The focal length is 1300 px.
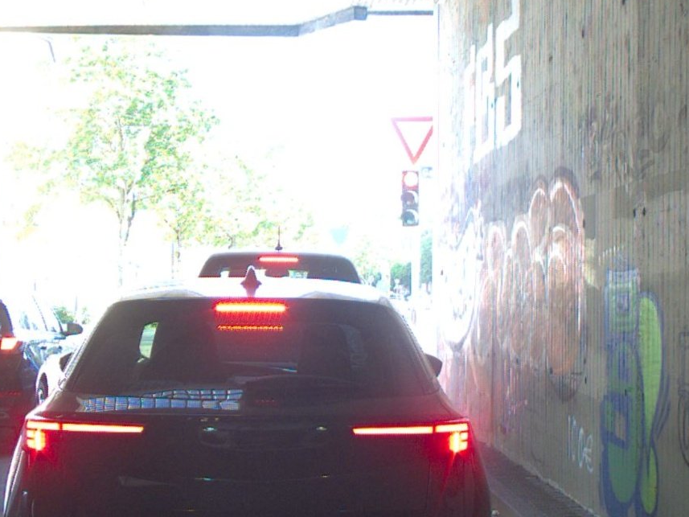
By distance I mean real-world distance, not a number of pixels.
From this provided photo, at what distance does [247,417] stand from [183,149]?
52414mm

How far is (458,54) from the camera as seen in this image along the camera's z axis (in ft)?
47.3

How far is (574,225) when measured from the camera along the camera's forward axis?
30.2 feet

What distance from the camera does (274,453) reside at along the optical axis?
4299 millimetres

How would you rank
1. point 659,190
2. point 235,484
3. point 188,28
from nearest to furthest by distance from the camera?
point 235,484, point 659,190, point 188,28

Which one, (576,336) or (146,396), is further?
(576,336)

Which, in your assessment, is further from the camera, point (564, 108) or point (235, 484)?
point (564, 108)

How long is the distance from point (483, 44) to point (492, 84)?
650 mm

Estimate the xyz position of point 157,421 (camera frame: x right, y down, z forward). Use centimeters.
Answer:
(-63, 52, 431)

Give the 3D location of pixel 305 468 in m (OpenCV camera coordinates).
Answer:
(-0.13, 0.66, 4.28)

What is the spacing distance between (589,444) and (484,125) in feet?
15.6

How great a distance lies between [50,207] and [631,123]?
50890 millimetres

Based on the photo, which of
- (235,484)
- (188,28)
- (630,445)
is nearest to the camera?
(235,484)

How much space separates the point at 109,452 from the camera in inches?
171

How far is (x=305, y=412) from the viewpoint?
4.34 metres

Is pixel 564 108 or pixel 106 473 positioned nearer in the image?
pixel 106 473

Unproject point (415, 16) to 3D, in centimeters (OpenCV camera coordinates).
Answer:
(91, -299, 1695)

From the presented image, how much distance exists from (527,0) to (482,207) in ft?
8.52

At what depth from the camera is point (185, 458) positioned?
4.25m

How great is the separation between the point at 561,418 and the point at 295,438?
5469mm

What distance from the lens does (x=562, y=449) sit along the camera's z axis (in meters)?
9.49

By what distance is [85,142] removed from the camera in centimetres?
5402

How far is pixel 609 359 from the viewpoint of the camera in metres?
8.17
